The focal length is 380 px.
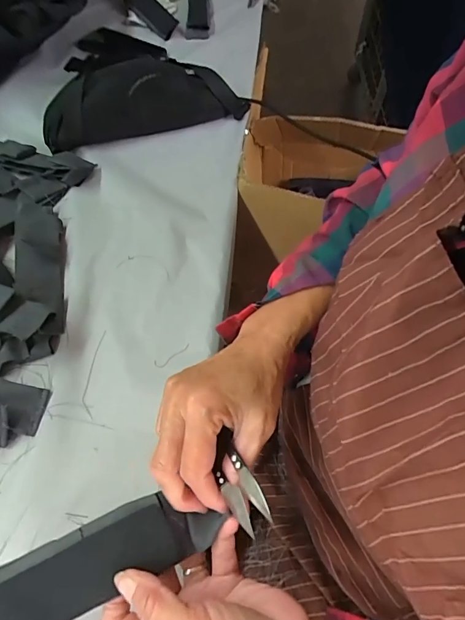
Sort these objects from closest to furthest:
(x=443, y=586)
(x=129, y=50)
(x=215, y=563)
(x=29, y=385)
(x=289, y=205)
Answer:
(x=443, y=586)
(x=215, y=563)
(x=29, y=385)
(x=289, y=205)
(x=129, y=50)

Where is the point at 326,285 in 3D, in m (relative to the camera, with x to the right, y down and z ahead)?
(0.077, -0.020, 0.310)

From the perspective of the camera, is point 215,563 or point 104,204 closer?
point 215,563

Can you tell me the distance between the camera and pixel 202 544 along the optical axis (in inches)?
9.62

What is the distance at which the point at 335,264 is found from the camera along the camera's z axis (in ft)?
1.055

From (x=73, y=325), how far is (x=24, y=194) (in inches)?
8.26

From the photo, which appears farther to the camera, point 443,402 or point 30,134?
point 30,134

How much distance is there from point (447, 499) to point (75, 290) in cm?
41.7

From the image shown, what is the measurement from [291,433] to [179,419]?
0.155 m

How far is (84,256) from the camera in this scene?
0.478 meters

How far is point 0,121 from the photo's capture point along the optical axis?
600 millimetres

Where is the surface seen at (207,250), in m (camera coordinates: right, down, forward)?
(-0.032, -0.076, 0.486)

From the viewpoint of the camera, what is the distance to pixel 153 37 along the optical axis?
70.3 cm

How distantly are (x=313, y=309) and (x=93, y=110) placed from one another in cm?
48.0

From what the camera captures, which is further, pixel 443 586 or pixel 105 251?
pixel 105 251

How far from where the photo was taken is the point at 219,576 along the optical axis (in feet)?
0.809

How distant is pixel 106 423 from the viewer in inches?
14.90

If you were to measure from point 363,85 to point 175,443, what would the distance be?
213.0 cm

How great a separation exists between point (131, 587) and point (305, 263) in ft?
0.846

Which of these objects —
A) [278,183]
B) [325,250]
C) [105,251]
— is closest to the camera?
[325,250]

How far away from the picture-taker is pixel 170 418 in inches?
9.69

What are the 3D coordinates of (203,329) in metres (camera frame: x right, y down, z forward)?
(-0.033, 0.023, 0.428)

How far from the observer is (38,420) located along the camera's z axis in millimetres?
370
